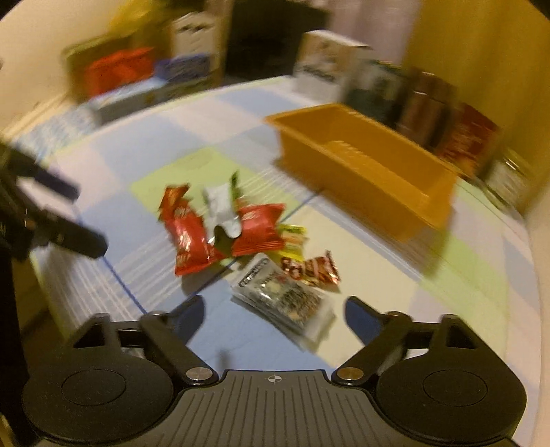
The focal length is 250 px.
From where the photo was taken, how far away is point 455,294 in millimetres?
277

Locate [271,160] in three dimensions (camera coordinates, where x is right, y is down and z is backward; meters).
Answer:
(-0.005, -0.120, -0.386)

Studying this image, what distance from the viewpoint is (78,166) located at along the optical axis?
0.301 meters

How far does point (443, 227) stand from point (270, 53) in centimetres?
81.9

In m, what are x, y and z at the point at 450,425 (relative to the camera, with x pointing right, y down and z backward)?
(0.036, 0.039, -0.033)

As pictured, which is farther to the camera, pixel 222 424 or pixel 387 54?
pixel 387 54

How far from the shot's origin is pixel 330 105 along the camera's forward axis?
42.8 cm

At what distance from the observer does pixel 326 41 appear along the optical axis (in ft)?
1.549

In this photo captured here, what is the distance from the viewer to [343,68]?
493mm

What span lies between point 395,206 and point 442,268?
0.129m

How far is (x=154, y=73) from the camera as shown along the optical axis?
754 millimetres

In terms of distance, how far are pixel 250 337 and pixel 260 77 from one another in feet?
3.114

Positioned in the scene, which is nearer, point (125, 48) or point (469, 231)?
point (469, 231)

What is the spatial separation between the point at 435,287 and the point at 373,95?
466 millimetres

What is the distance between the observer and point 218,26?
3.746 ft

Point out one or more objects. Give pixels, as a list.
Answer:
- tray (364, 169)
- clear packet (285, 299)

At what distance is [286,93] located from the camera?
0.627m

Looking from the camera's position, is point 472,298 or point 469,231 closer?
point 472,298
